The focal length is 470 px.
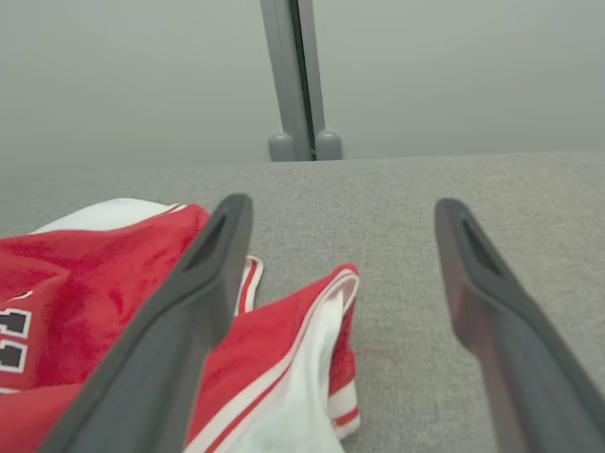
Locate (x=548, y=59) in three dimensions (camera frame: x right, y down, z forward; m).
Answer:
(0.312, -0.212, 0.548)

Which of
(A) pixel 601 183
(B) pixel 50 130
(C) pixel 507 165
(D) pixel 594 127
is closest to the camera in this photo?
(A) pixel 601 183

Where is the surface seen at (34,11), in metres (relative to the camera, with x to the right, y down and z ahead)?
(-0.351, -0.283, 0.619)

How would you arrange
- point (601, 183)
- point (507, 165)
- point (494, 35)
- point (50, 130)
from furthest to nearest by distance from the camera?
point (50, 130), point (494, 35), point (507, 165), point (601, 183)

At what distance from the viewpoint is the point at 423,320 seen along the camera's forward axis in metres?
0.24

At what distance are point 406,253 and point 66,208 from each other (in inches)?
10.43

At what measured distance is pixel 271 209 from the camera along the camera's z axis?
0.34 metres

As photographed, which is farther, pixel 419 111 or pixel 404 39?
pixel 419 111

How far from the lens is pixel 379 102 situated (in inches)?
24.54

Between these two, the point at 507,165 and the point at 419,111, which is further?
the point at 419,111

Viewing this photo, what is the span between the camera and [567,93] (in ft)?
1.87

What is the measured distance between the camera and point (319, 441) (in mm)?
158

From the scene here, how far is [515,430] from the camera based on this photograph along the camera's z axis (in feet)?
0.21

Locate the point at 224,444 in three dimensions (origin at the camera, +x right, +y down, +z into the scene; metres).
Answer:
(-0.027, 0.078, 0.177)

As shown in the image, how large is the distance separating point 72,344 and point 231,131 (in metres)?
0.49

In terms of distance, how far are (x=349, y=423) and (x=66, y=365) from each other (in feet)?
0.43

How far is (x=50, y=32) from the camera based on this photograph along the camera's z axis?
0.63 m

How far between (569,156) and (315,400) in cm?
30.6

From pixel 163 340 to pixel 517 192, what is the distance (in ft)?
1.00

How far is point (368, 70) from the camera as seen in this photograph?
23.54 inches

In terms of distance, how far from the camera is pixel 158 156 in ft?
2.41

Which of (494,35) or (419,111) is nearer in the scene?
(494,35)

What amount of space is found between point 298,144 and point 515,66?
12.43 inches
